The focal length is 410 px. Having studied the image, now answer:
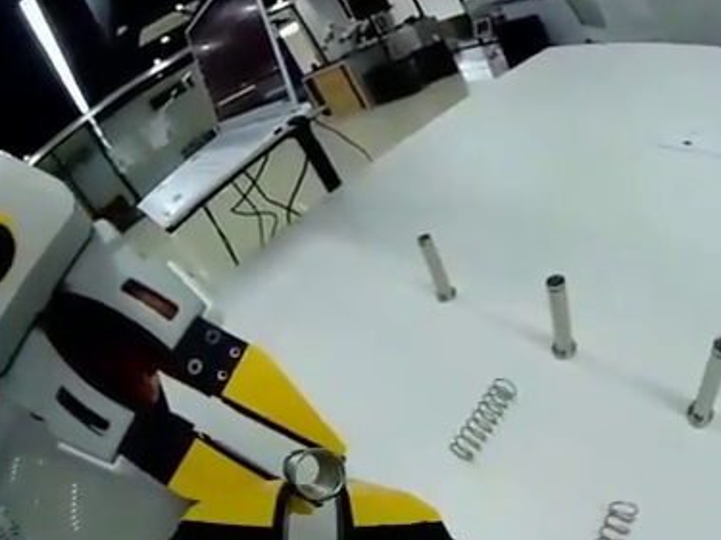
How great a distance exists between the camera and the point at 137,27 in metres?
4.192

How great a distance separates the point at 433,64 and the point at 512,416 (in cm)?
519.6

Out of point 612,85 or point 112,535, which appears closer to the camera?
point 112,535

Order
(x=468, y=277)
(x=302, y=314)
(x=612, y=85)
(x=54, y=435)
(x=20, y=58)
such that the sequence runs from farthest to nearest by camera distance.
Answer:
(x=20, y=58) → (x=612, y=85) → (x=302, y=314) → (x=468, y=277) → (x=54, y=435)

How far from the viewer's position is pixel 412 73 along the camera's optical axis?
4596 mm

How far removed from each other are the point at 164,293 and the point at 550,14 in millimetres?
4705

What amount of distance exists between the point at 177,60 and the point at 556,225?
6.157m

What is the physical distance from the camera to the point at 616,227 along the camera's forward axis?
0.304 metres

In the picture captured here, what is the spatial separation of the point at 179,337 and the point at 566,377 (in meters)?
0.216

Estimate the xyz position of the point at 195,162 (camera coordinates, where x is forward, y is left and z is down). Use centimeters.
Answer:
(68.7, 29.6, -20.4)

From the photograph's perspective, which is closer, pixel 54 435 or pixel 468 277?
pixel 54 435

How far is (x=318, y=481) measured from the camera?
11.5cm

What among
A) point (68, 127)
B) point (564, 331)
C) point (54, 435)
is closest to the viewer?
point (54, 435)

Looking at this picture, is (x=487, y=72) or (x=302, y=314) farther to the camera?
(x=487, y=72)

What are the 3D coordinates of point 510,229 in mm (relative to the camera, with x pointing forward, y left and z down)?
(370, -143, -40)

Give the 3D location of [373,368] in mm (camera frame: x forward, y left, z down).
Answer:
(303, -11, 74)

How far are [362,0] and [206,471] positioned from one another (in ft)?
18.541

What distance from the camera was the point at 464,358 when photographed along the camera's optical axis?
0.897 feet

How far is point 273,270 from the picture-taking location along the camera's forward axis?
1.723 ft

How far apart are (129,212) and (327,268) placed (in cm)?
560.0

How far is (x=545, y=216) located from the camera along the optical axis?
0.362 m

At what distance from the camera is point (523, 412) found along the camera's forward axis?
0.218 metres

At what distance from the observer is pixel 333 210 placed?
599 mm
